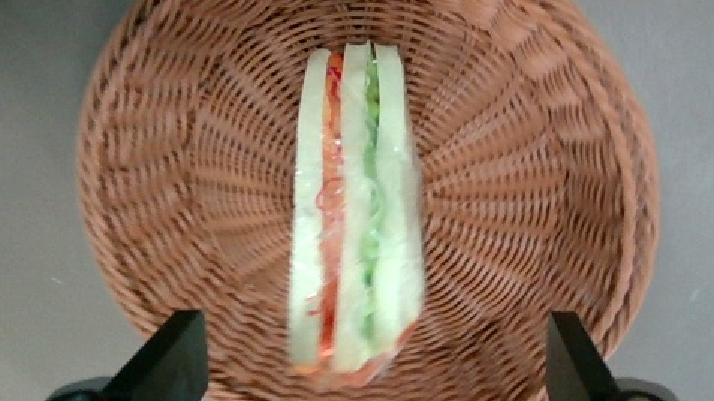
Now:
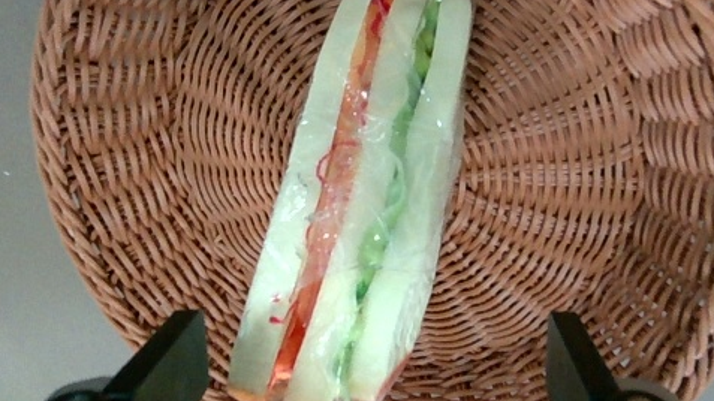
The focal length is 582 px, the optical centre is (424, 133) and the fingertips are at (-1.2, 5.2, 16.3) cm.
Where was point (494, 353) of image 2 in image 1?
[491, 323]
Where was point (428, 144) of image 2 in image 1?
[391, 165]
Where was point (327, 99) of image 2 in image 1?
[311, 151]
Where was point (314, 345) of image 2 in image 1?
[343, 323]
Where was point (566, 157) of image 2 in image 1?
[501, 153]
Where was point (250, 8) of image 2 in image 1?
[235, 98]
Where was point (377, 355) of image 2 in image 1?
[390, 319]
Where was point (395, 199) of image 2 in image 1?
[377, 209]
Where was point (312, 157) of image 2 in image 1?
[310, 195]
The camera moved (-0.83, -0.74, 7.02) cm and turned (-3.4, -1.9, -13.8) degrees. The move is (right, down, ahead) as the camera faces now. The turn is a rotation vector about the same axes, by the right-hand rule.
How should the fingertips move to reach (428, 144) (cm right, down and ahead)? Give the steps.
In image 1: (391, 165)
Lens distortion: small
Without the rotation = (391, 165) rotated by (3.4, 1.9, 13.8) degrees = (408, 124)
Disparity in x = 408 - 428 = -20 px
Pixels from centre = 408 - 424 = -16 px
Depth = (focal length * move right - pixels from centre * move ahead) / disparity = (582 * (-0.83) - (-16) * 7.02) / (-20) = (-483.06 - (-112.32)) / (-20) = -370.74 / (-20) = 18.5 cm
Right of the camera = (x - centre x) * depth / focal length = (428 - 424) * 18.5 / 582 = 0.1 cm
Down from the camera = (y - centre y) * depth / focal length = (144 - 133) * 18.5 / 582 = 0.3 cm
From the fingertips = (right, down, depth) - fingertips = (0.1, 0.3, 18.5) - (-1.2, 5.2, 16.3) = (1.3, -4.9, 2.2) cm
Would the fingertips close on that exact spot? no
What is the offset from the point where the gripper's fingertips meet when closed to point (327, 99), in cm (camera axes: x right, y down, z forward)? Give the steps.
In image 1: (311, 151)
Lens distortion: small
Without the rotation = (311, 151) rotated by (3.4, 1.9, 13.8) degrees = (334, 92)
Disparity in x = 334 - 327 = 7 px, too small to triangulate
Estimated depth ~ 19.5 cm
Right of the camera = (x - centre x) * depth / focal length = (327 - 424) * 19.5 / 582 = -3.2 cm
Down from the camera = (y - centre y) * depth / focal length = (99 - 133) * 19.5 / 582 = -1.1 cm
From the fingertips = (right, down, depth) - fingertips = (-3.2, -1.1, 19.5) - (-1.2, 5.2, 16.3) = (-2.0, -6.3, 3.2) cm
Would the fingertips close on that exact spot? no
